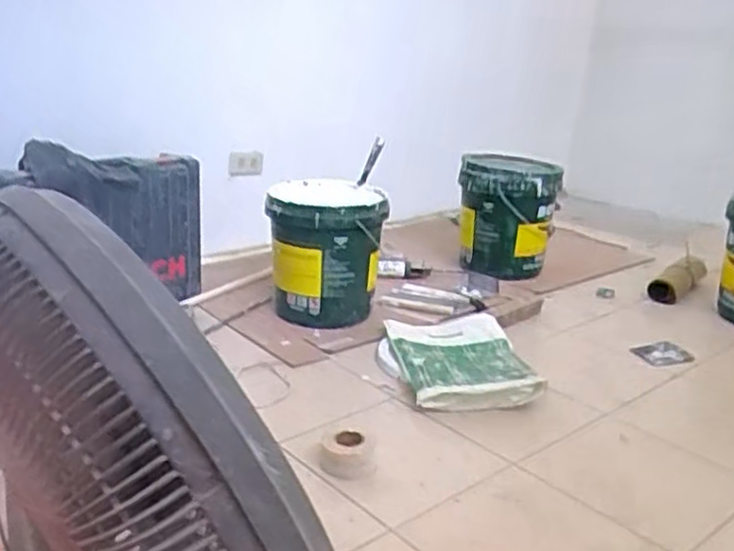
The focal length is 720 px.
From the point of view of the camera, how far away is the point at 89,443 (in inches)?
17.25

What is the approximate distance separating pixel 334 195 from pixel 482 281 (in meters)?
0.571

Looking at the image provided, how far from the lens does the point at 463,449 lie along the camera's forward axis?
57.86 inches

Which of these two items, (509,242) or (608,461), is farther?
(509,242)

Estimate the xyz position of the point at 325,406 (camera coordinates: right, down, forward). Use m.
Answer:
(-0.096, 0.304, 1.673)

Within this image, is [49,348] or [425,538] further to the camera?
[425,538]

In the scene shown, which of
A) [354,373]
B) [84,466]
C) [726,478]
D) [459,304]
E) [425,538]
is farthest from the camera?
[459,304]

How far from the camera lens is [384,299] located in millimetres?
2143

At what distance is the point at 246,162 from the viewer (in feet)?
8.825

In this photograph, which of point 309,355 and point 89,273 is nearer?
point 89,273

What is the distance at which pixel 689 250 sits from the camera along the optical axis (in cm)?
232.5

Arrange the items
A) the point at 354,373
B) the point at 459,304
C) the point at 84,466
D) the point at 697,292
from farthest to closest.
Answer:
1. the point at 697,292
2. the point at 459,304
3. the point at 354,373
4. the point at 84,466

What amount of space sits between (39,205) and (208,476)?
0.243 m

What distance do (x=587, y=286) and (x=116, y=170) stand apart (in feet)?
4.847

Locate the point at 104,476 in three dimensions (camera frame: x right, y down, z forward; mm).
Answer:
(-162, 124, 437)

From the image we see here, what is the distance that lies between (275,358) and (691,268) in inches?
56.36

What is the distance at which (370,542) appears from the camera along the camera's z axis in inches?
43.47

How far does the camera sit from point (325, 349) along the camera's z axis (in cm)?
183.0

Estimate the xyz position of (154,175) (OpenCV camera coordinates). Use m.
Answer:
(-0.605, -0.285, 2.025)

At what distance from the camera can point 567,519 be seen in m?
1.219

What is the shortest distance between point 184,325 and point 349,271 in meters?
1.498

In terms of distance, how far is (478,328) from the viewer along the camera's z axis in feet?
6.251

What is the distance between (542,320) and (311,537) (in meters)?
1.791
